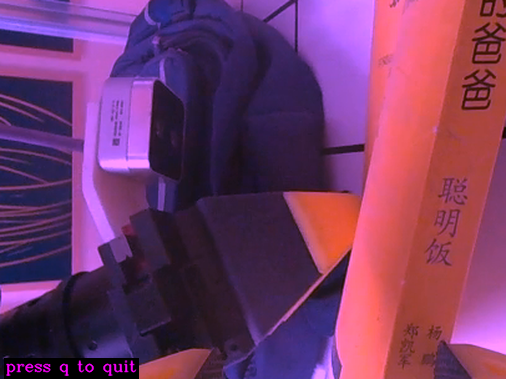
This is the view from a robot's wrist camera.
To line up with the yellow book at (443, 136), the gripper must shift right.
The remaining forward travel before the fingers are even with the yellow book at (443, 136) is 1.8 cm.
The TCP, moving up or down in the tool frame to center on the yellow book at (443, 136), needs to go 4.1 cm up.
